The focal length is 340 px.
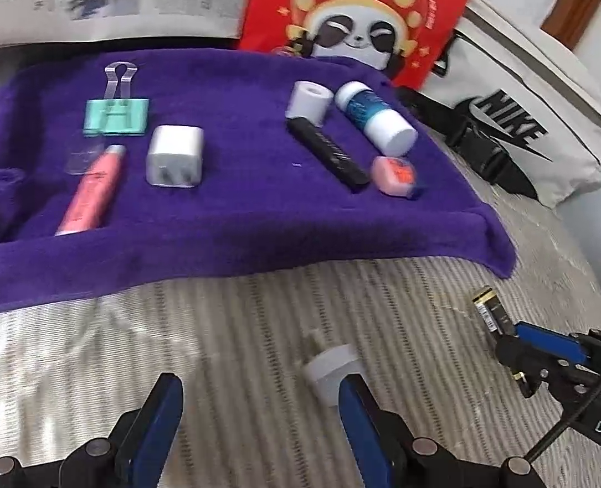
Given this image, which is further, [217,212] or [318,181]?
[318,181]

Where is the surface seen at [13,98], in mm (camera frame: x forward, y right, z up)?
(162, -197, 116)

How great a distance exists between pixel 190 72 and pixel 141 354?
23.6 centimetres

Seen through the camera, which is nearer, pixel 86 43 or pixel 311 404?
pixel 311 404

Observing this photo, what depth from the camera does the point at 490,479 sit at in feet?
0.200

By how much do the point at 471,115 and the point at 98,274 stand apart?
419 millimetres

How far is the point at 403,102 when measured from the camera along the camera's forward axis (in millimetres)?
354

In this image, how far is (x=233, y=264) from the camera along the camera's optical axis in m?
0.158

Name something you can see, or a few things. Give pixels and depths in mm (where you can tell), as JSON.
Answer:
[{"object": "purple towel", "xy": [222, 237], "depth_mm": 141}, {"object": "black strap", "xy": [488, 159], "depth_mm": 336}, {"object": "blue-white bottle", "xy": [375, 118], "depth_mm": 268}, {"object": "white charger", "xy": [175, 156], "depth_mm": 173}, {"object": "white roll", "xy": [309, 101], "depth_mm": 255}, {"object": "white Nike bag", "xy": [538, 126]}]

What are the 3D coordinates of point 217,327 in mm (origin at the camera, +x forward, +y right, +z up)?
(150, -38, -38)

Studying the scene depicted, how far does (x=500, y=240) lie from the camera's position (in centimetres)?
22.8

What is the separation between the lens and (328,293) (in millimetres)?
181

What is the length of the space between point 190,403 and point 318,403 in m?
0.058

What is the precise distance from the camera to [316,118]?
26.8 centimetres

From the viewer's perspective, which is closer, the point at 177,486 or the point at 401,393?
the point at 177,486

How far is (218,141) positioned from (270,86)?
103 millimetres

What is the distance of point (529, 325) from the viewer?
18.8 centimetres

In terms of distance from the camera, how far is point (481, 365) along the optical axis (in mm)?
186
